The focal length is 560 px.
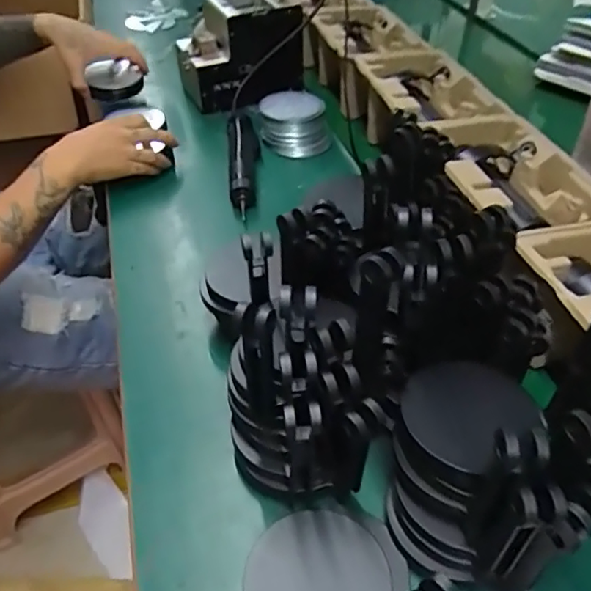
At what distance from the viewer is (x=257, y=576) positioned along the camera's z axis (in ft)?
1.28

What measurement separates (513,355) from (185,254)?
376 millimetres

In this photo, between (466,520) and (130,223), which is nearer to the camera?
(466,520)

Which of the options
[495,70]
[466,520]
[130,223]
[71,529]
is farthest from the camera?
[495,70]

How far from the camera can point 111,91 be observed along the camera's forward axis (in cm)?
92.4

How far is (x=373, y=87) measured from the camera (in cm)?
81.0

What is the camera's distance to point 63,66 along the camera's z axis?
0.90m

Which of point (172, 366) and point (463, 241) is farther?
point (172, 366)

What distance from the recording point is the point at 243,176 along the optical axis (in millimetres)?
724

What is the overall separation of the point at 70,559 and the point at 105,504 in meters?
0.12

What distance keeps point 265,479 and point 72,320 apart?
50.2cm

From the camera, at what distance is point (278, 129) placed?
0.83m

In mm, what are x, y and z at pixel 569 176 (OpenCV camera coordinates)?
(307, -134, 633)

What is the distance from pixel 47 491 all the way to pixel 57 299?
0.49 metres

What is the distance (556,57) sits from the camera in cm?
102.2

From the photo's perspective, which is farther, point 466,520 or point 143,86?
point 143,86

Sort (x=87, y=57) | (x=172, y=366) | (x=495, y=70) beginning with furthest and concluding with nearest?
(x=495, y=70) → (x=87, y=57) → (x=172, y=366)

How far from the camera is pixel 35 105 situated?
1008mm

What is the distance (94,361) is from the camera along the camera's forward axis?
846 millimetres

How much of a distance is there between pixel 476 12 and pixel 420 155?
98.5cm

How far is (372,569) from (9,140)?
1.05 metres

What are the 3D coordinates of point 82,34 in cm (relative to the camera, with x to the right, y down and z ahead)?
(-34.2, -41.9, 90.4)

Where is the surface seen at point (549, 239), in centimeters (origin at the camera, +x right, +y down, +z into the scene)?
(23.7, -5.2, 52.7)
